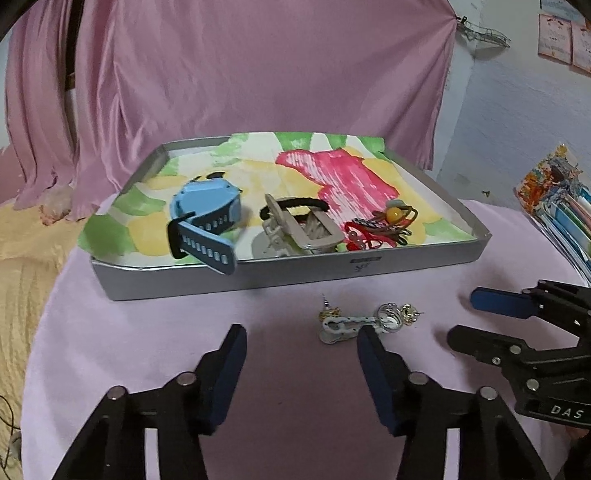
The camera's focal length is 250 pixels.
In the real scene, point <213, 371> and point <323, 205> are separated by 0.14 m, point to point.
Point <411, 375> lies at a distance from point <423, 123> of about 1.24 m.
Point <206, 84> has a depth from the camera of 0.73 m.
